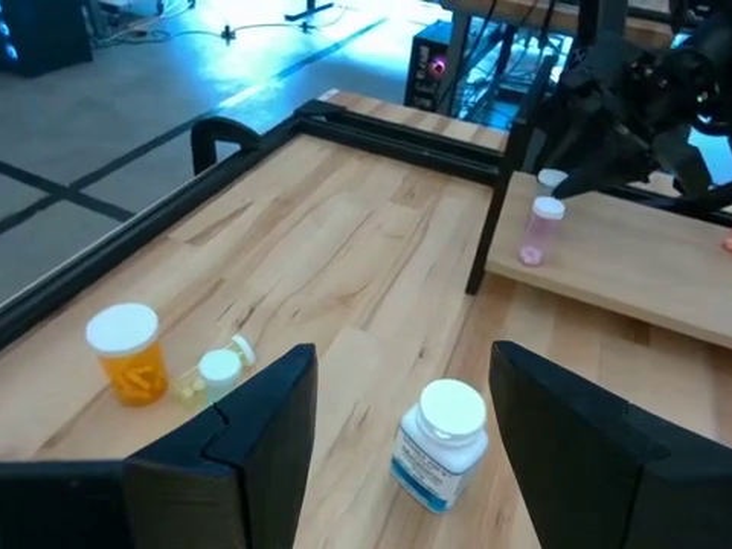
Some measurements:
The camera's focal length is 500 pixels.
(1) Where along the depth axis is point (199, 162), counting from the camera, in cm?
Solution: about 66.9 cm
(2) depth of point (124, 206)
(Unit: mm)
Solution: about 1956 mm
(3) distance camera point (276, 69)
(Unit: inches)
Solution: about 127.6 in
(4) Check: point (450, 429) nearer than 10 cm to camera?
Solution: no
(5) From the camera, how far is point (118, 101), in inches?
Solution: about 105.6 in
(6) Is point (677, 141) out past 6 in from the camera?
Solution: yes
